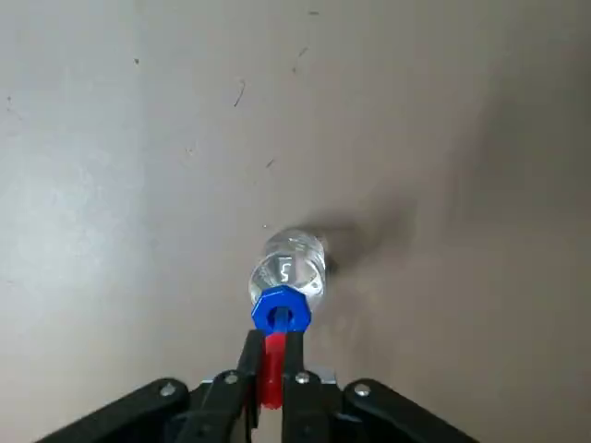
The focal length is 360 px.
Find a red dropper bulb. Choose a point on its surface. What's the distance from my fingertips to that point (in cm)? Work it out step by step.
Where the fingertips would meet: pixel (277, 348), depth ≈ 15.6 cm
Red dropper bulb: pixel (271, 378), depth ≈ 13.4 cm
Forward = object depth - fingertip depth = 13.4 - 15.6 = -2.2 cm
Right of the fingertips ≈ -0.1 cm
Down from the fingertips ≈ 0.4 cm
Distance = √(forward² + right² + down²) = √((-2.2)² + (-0.1)² + 0.4²) = 2.2 cm
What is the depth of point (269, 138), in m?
0.293
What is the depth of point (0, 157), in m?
0.307
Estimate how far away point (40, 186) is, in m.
0.313
